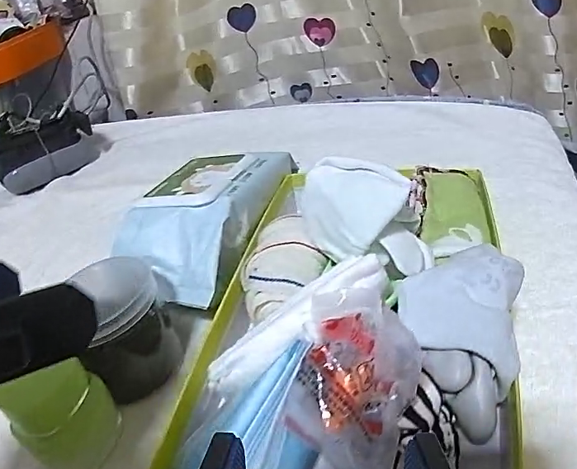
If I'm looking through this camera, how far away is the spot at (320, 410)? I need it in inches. Around 7 in.
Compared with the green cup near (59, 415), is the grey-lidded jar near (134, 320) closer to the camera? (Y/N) N.
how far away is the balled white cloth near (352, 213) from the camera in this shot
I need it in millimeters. Around 265 mm.
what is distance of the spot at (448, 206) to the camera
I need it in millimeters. Around 320 mm.
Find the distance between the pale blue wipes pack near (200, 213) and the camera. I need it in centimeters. Around 32 cm.
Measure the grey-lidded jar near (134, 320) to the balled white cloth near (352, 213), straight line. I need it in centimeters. Around 13 cm.
